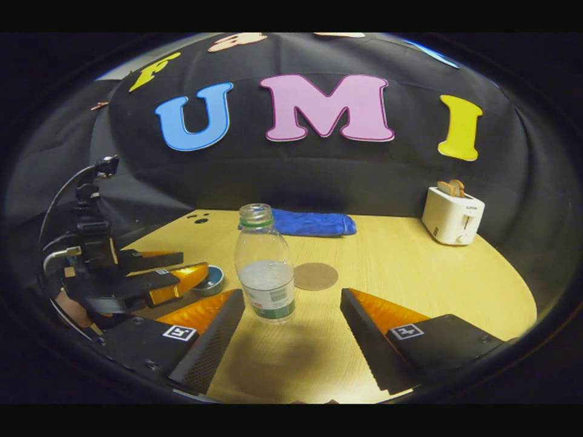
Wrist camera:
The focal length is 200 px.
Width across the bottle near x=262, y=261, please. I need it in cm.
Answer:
Approx. 6.3 centimetres.
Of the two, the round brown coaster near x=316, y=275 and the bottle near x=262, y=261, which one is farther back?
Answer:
The round brown coaster.
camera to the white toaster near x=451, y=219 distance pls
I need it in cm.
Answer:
Approx. 43.8 centimetres.
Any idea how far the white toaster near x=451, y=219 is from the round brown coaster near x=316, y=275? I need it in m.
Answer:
Approx. 0.447 metres.
